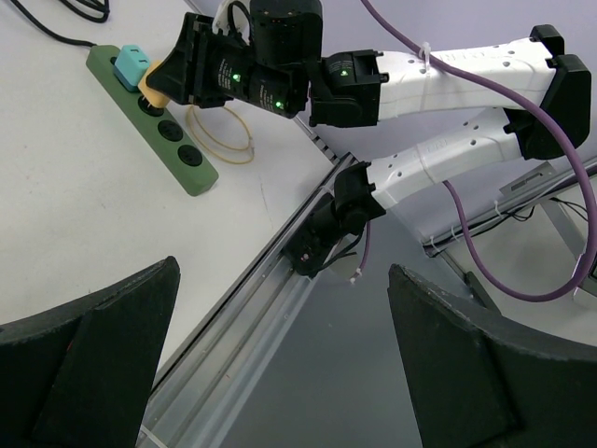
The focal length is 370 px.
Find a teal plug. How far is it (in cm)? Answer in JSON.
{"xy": [131, 64], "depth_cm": 47.5}
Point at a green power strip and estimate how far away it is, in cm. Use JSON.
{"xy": [174, 148], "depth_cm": 50.8}
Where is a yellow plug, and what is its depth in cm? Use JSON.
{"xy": [159, 100], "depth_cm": 47.9}
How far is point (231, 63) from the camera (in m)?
0.402
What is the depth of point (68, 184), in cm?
42.1
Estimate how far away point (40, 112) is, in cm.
44.1
